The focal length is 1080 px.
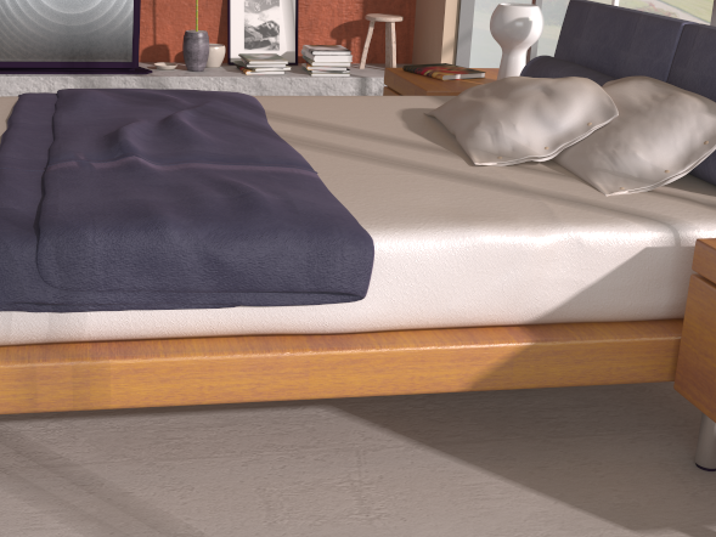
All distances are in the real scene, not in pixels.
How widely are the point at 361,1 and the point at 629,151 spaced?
169 inches

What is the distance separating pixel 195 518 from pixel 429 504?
0.53 m

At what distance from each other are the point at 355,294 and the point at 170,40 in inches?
186

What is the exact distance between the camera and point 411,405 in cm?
295

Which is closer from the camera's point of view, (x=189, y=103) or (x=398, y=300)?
(x=398, y=300)

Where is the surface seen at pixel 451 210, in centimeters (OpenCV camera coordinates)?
(23, -14, 271)

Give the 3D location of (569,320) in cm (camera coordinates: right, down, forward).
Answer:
(52, 13, 272)

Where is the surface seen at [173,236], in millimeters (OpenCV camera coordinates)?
(-407, -71, 2351)

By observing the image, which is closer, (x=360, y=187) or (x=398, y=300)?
(x=398, y=300)

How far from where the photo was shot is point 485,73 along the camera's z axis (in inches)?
196

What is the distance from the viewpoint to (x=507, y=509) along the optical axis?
248 cm

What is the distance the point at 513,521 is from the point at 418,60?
5.05 metres

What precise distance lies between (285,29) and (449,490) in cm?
485

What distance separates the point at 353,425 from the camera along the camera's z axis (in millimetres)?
2813

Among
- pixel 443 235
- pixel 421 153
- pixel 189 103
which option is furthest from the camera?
pixel 189 103

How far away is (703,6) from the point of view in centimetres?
2193

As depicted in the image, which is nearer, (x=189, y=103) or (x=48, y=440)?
(x=48, y=440)

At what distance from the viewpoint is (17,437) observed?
2.62m

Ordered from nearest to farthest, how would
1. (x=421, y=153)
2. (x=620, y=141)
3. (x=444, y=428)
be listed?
(x=444, y=428), (x=620, y=141), (x=421, y=153)

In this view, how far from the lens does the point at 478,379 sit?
2619 mm

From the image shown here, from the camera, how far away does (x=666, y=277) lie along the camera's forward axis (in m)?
2.73

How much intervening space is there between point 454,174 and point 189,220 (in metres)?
0.94

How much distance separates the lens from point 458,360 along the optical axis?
259 cm
